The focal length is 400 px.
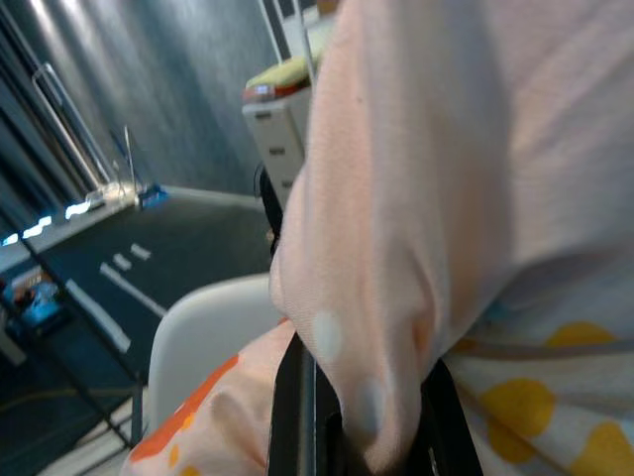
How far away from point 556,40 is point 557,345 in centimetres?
6.1

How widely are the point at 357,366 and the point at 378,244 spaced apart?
20 millimetres

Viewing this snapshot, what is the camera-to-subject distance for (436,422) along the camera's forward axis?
63 millimetres

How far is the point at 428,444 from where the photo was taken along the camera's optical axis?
0.205 ft

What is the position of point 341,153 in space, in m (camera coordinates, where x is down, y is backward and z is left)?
(-0.013, -0.066, -0.004)

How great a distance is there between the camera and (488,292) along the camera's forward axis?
7.5cm

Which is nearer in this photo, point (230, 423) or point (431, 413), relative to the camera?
point (431, 413)

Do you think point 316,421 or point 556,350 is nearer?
point 316,421

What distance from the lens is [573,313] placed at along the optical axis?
0.08m

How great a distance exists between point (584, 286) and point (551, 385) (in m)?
0.02

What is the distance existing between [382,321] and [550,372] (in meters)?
0.05

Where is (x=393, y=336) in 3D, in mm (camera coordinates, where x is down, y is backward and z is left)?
(16, -62, -12)

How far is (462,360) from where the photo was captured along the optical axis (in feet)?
0.30

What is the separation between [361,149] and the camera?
65mm

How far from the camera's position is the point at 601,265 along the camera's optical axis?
7.4 cm

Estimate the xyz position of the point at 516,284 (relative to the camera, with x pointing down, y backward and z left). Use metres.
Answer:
(0.010, -0.077, -0.038)

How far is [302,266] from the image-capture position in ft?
0.22

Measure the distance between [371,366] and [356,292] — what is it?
0.039 feet

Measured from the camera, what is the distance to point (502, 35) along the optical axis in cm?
6.7

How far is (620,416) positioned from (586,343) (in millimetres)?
17
